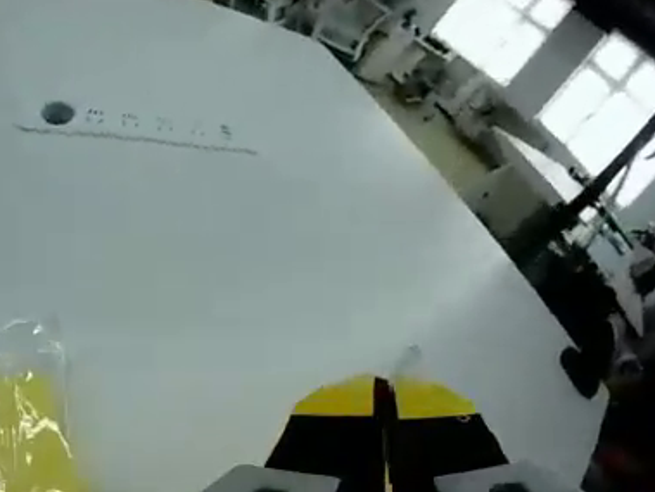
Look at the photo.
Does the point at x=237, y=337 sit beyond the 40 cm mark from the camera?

no

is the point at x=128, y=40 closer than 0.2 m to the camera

no

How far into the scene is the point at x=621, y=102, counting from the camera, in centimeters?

312.7 cm

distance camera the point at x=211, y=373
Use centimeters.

24.0 cm

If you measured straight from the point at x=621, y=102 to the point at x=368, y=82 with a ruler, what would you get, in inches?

125.9 in

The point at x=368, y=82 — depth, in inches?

155.7 in

